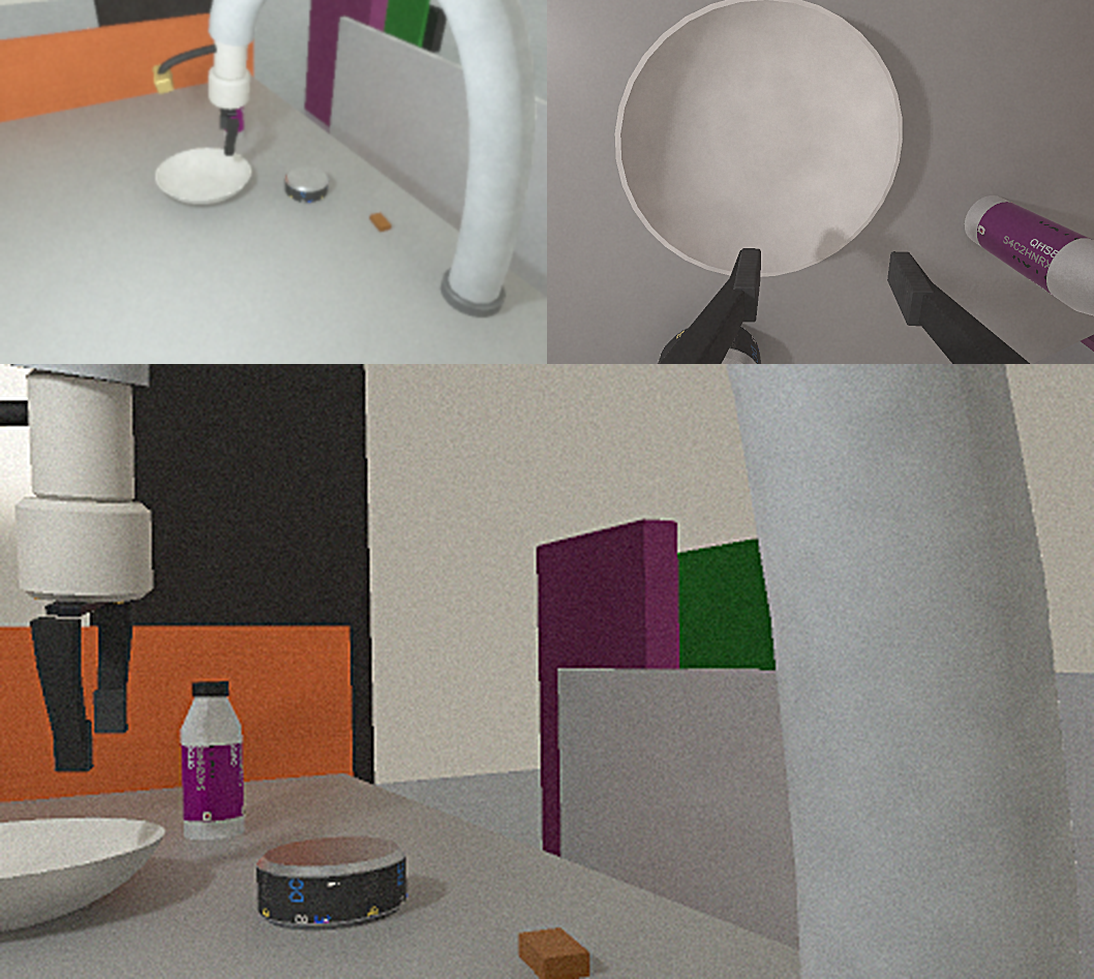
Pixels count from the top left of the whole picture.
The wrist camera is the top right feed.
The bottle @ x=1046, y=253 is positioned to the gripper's right.
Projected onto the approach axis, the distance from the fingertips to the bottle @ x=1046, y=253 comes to 55 millimeters.
